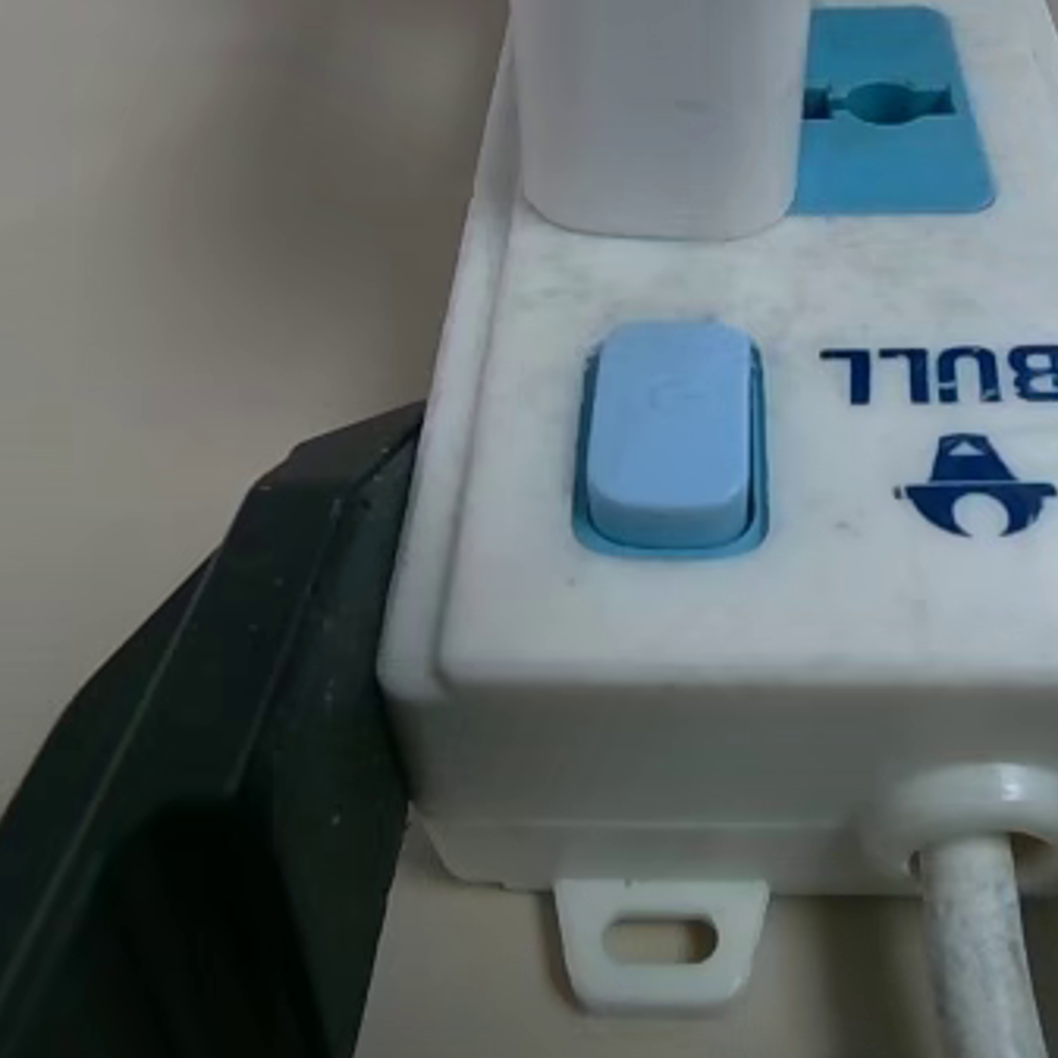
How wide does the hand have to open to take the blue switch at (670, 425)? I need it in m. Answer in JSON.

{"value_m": 0.011}

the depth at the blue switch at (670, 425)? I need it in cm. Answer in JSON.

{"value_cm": 8.4}

